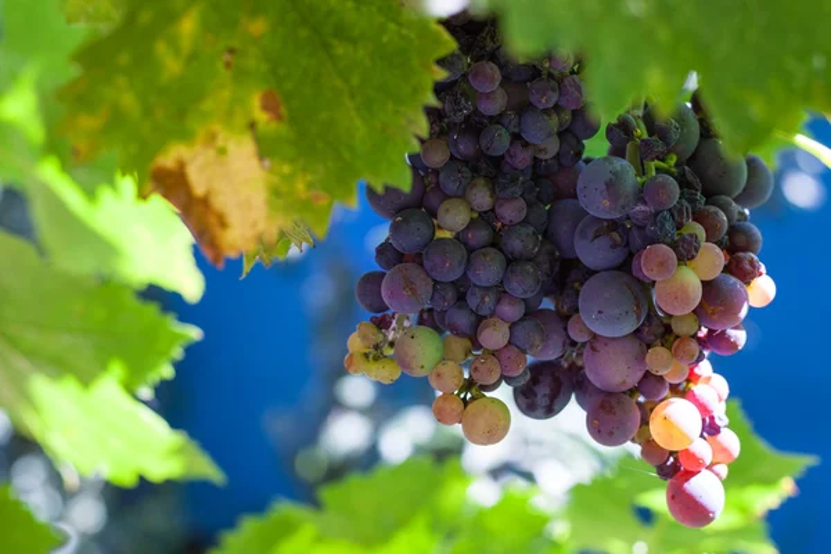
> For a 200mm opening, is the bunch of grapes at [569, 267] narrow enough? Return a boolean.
true
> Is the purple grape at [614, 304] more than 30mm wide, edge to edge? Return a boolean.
false
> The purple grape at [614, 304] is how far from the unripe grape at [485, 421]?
40mm
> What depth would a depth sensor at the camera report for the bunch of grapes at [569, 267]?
295mm
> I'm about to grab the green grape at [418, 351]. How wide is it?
12mm
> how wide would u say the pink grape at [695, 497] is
14mm
